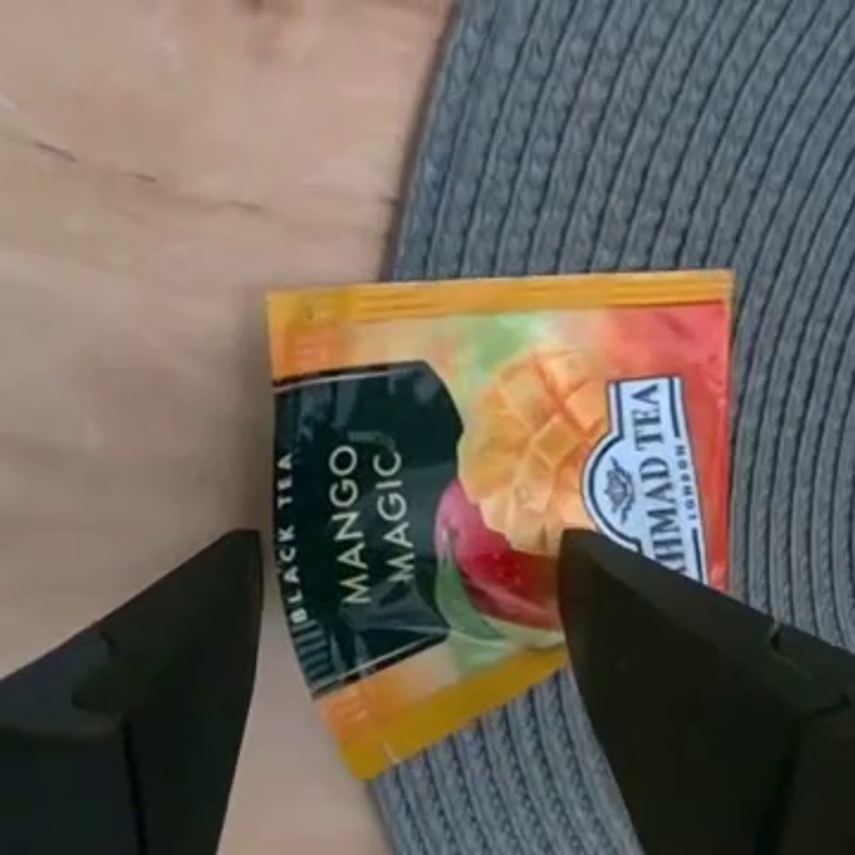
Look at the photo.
| sideways alignment to the orange tea sachet at (x=504, y=404) (inches; positive means right) | 0.5 |
| Up/down (gripper camera) from the tool axis to the orange tea sachet at (x=504, y=404) | up |
